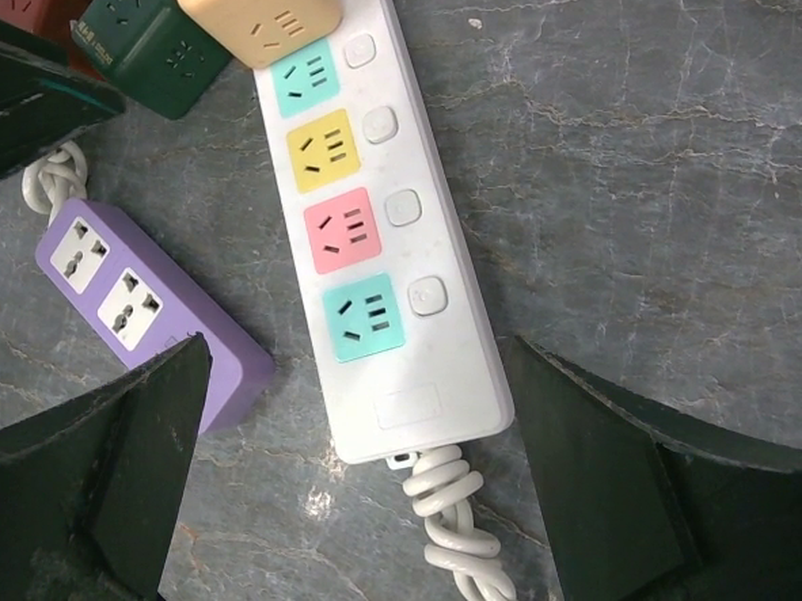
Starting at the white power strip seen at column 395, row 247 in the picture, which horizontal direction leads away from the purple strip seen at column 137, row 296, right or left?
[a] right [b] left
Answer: a
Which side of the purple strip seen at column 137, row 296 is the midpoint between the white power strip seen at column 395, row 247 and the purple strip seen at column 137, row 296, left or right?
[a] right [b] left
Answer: a
